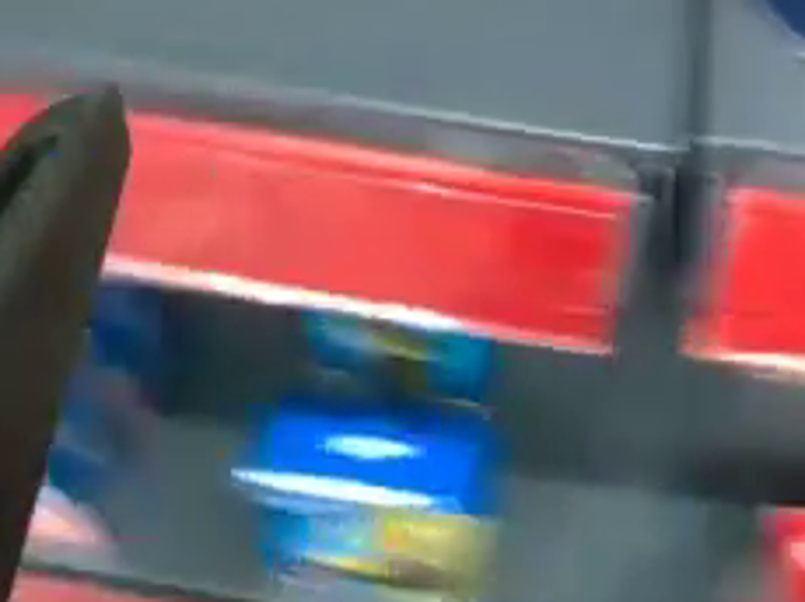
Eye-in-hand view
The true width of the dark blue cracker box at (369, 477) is 0.110 m.
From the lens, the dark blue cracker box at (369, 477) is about 0.486 m away.
